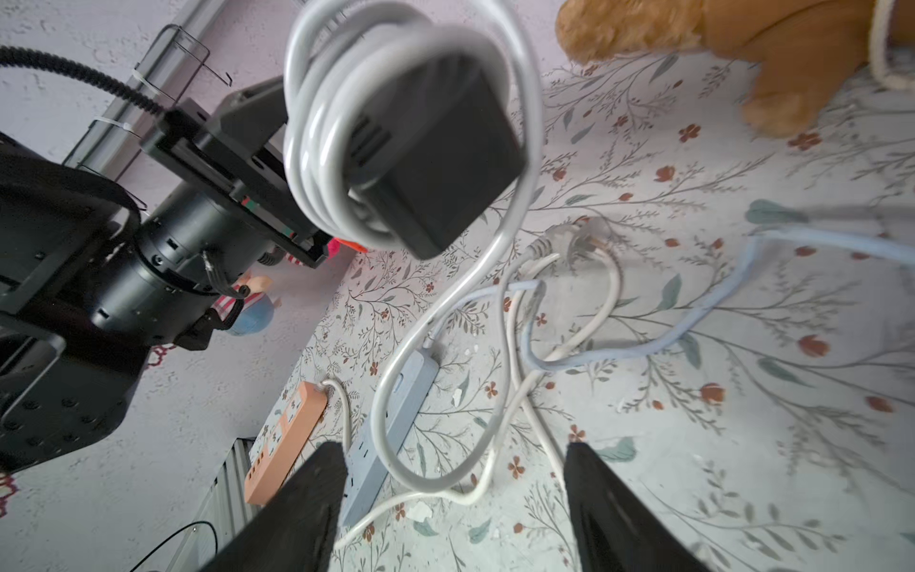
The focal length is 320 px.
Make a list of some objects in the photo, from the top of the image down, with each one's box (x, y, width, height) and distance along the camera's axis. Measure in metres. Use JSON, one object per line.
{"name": "brown plush toy", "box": [556, 0, 359, 137], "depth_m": 0.201}
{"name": "white power strip", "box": [340, 349, 99, 178], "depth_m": 0.321}
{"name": "orange power strip", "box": [244, 381, 83, 124], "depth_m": 0.446}

